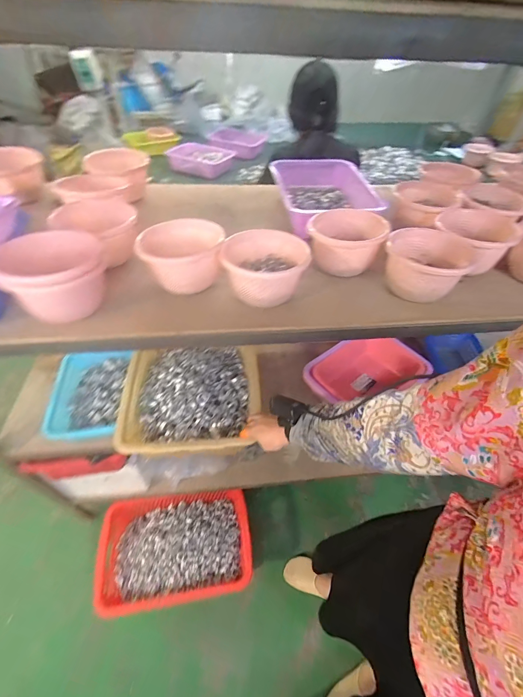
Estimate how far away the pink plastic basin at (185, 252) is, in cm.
57.7
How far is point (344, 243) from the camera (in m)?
0.59
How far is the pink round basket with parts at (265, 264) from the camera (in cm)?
55.9
